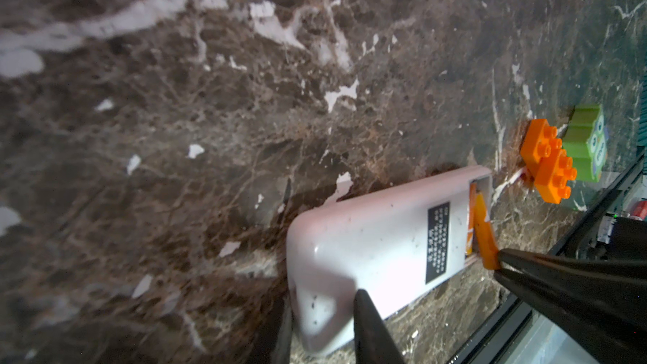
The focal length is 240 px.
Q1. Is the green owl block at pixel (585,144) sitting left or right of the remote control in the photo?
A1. right

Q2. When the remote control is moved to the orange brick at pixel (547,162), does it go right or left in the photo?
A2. right

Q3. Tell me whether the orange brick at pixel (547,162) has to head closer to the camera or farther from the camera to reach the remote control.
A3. closer

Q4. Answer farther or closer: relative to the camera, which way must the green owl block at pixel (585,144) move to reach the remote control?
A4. closer

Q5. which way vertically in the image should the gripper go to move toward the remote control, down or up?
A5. up

